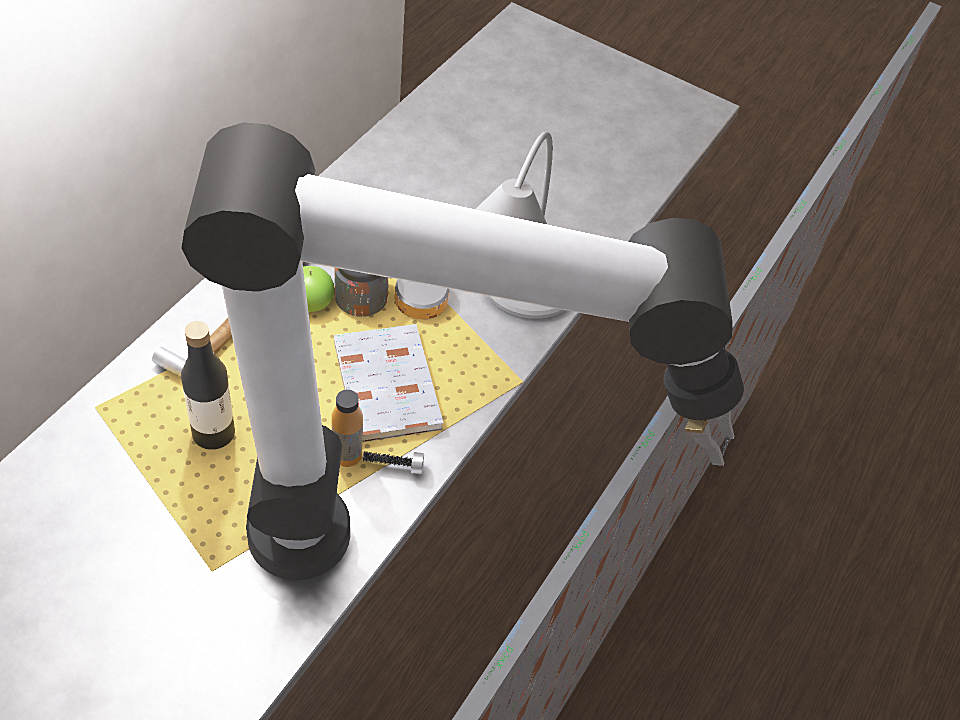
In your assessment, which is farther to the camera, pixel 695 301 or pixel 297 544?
pixel 297 544

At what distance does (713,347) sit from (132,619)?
2.642ft

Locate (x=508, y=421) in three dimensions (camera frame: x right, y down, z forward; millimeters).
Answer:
(66, 142, 2601)

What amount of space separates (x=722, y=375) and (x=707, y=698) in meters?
1.23

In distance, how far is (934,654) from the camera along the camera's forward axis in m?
2.34

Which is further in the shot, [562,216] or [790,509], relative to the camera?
[790,509]

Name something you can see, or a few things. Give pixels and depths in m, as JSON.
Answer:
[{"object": "book", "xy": [389, 381], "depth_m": 1.660}, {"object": "bolt", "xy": [398, 460], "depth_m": 1.576}]

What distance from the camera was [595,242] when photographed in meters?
1.11

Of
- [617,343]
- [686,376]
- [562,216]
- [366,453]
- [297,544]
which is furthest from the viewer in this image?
[617,343]

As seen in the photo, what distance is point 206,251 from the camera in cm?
99.2

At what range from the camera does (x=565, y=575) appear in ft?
3.75

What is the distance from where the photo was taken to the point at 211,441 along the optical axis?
1.56 m

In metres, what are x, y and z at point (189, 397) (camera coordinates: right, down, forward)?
(-0.385, 0.050, 1.490)

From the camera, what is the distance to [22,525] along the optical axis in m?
1.49

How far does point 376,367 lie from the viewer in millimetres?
1674

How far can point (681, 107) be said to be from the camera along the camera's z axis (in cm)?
214.3

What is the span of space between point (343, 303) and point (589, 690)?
3.238 feet

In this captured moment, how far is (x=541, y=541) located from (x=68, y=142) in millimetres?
1255
